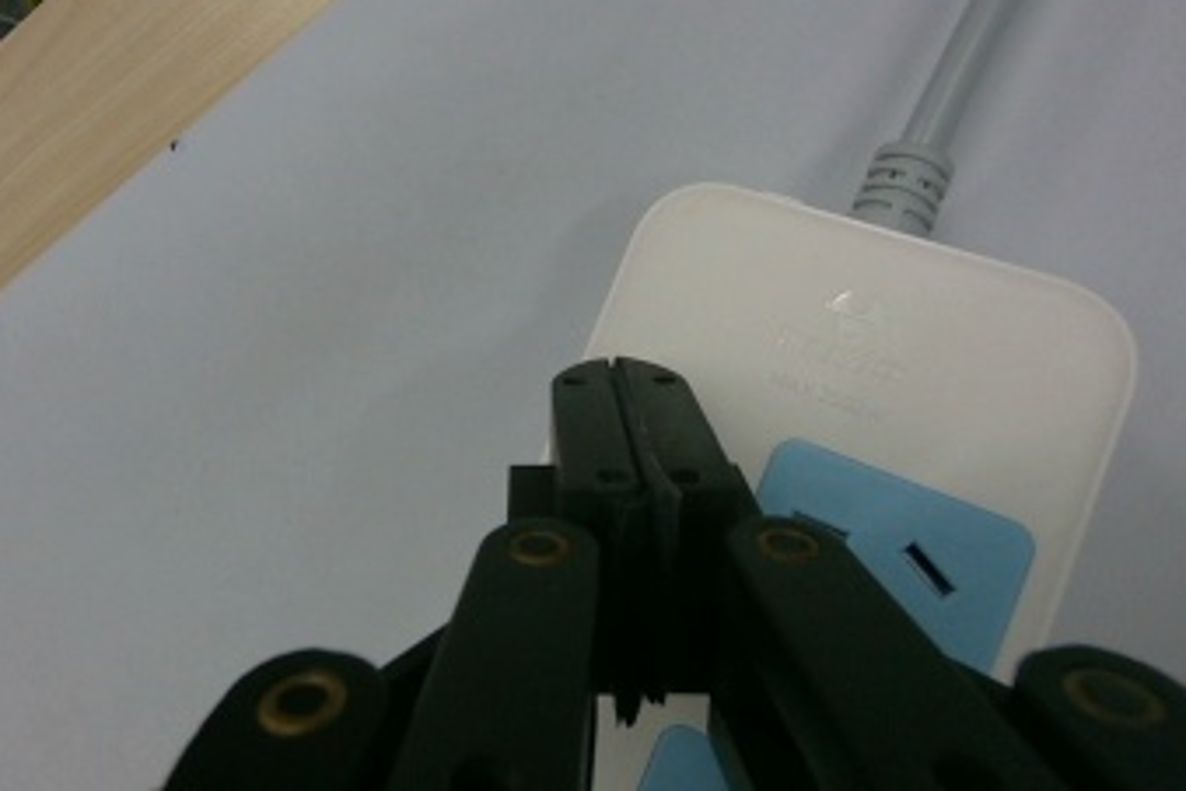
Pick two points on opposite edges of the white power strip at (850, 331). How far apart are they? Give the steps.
Real span ≈ 7.2 cm
Endpoints: (673, 192), (1086, 516)
Span in the image = sqrt((1086 - 673)^2 + (516 - 192)^2) = 525 px
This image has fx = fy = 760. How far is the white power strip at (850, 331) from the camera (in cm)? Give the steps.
Depth = focal length * real span / span in the image = 760 * 7.2 / 525 = 10.4 cm
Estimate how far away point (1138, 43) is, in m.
0.14
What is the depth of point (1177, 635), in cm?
11.8
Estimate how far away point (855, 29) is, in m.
0.15
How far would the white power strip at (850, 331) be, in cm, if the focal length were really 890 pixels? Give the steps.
Depth = focal length * real span / span in the image = 890 * 7.2 / 525 = 12.2 cm
